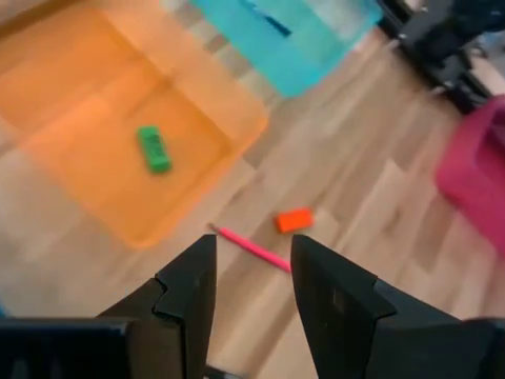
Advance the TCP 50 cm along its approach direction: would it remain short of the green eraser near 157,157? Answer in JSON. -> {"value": false}
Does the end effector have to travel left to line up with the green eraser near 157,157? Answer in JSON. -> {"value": true}
